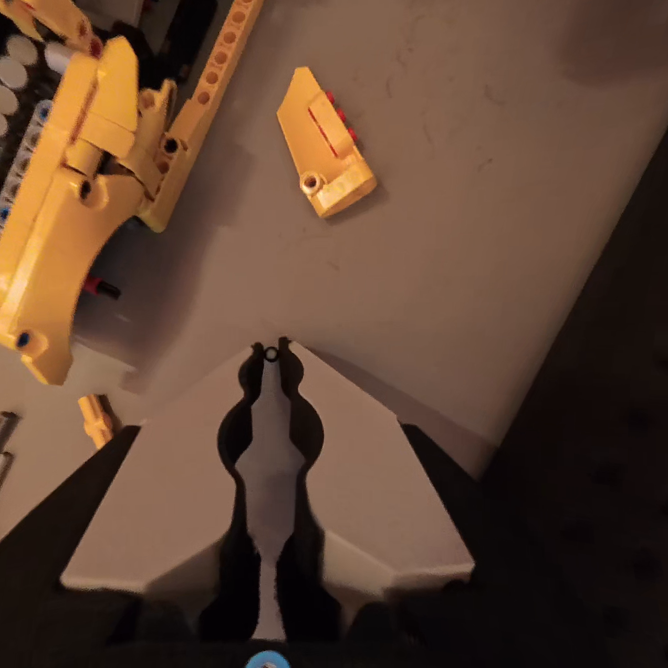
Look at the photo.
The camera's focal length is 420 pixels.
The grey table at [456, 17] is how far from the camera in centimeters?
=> 18.7cm
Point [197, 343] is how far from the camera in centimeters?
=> 16.4cm
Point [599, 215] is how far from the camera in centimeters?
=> 18.4cm
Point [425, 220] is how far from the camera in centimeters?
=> 17.8cm
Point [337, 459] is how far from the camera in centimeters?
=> 8.5cm
